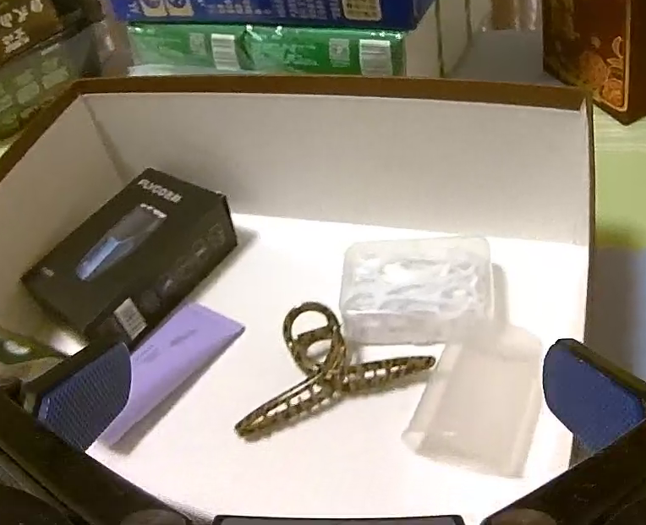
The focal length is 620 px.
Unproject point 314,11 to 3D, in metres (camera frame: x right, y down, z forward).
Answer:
(-0.007, -0.180, 0.431)

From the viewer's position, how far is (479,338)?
1.121 feet

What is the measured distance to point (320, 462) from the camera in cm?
32.2

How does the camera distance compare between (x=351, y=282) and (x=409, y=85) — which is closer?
(x=409, y=85)

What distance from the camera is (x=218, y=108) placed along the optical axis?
1.286 ft

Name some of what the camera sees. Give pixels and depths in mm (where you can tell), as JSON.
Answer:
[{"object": "small clear bottle", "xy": [479, 411]}, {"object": "clear lidded case", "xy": [416, 284]}, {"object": "black shaver carton", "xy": [133, 254], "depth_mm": 390}, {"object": "wrapped dark package", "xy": [2, 30], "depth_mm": 534}, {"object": "open white-lined box", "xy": [331, 98], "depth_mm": 358}, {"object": "dark red gift bag", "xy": [606, 13], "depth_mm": 392}]

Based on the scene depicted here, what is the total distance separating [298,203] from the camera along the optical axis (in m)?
0.432

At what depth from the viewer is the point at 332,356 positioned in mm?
337

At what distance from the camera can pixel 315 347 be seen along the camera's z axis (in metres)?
0.370

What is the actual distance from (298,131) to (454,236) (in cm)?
11.5

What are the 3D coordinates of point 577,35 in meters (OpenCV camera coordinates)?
(0.197, -0.171, 0.438)

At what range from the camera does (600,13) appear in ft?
1.297

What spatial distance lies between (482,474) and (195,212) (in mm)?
240

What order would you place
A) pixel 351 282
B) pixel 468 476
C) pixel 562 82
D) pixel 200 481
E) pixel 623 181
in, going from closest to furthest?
1. pixel 468 476
2. pixel 200 481
3. pixel 351 282
4. pixel 623 181
5. pixel 562 82

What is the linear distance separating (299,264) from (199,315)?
0.243ft

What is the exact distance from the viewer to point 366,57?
1.417ft

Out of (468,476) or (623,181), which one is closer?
(468,476)

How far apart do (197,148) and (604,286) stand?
282mm
